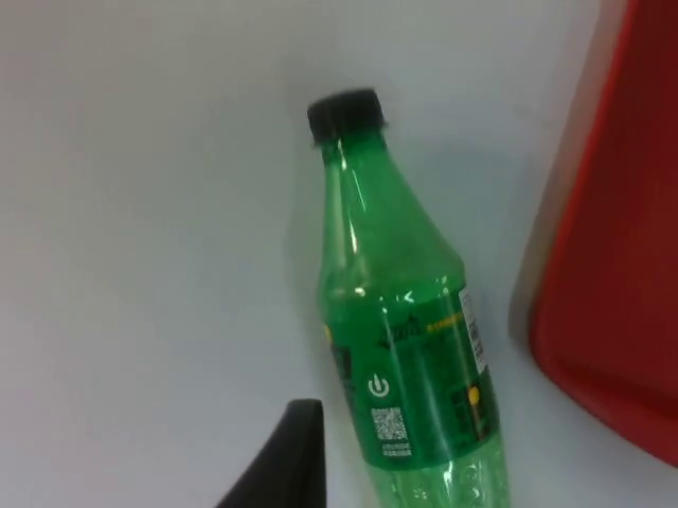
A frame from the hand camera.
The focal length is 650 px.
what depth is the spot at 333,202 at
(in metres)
About 0.265 meters.
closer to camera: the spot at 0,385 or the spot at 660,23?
The spot at 0,385.
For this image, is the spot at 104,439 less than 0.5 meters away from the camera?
Yes.
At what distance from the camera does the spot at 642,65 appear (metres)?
About 0.330 meters.
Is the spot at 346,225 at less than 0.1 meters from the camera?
No.
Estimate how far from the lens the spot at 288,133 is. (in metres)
About 0.281 meters.
